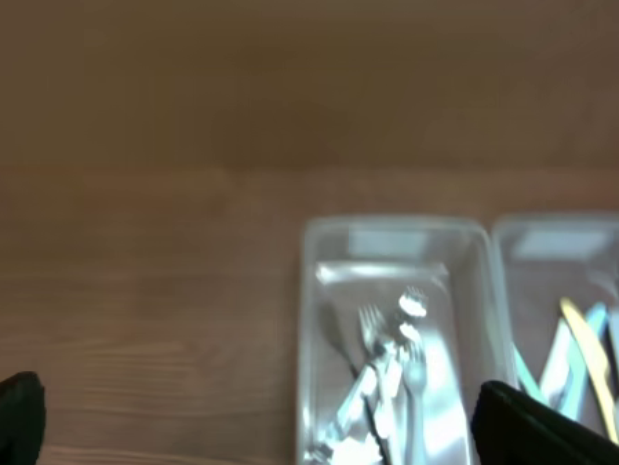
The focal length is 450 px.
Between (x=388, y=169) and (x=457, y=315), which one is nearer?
(x=457, y=315)

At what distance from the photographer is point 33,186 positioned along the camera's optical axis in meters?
0.629

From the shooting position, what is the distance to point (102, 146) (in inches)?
23.37

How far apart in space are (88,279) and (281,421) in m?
0.309

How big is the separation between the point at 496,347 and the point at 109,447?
425 mm

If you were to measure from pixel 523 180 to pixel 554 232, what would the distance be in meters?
0.141

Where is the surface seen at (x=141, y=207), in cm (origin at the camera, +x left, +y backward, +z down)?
(23.8, -61.1, -3.5)

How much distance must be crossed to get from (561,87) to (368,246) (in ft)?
0.855

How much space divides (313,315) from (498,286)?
0.203 m

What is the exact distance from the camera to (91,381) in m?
0.510

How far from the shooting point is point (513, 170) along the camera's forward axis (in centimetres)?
62.3

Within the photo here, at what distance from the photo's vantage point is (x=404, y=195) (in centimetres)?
61.0

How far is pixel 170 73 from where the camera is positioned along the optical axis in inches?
18.40

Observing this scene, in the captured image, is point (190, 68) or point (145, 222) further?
point (145, 222)

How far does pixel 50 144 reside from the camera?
1.924 feet

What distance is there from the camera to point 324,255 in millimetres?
544

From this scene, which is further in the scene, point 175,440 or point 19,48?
point 175,440

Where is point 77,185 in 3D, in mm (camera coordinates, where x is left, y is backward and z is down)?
(342, -629, -70)

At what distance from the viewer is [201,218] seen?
0.602 metres

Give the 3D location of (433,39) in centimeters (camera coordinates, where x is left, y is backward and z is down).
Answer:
(-11.5, -43.5, -18.1)

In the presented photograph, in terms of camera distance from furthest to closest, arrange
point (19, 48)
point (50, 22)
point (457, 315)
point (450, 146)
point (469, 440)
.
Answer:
1. point (450, 146)
2. point (457, 315)
3. point (469, 440)
4. point (19, 48)
5. point (50, 22)

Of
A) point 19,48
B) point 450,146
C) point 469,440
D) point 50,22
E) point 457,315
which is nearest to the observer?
point 50,22

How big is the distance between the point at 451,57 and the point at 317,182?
0.234 metres
